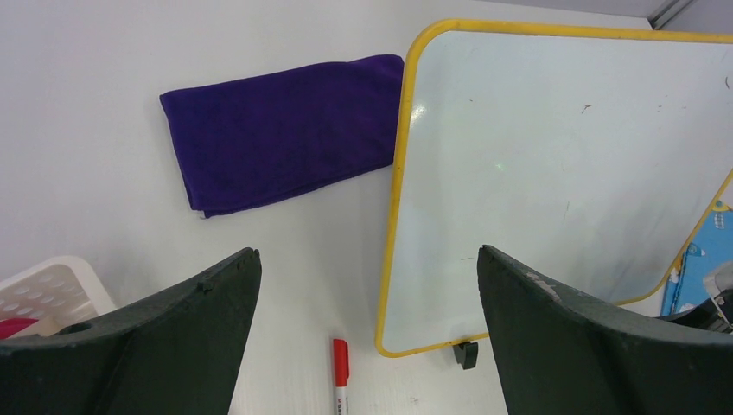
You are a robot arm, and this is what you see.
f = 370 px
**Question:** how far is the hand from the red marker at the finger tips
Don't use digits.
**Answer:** nine inches

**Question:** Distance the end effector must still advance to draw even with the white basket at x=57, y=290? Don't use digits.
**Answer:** two inches

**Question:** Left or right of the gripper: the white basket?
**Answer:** left

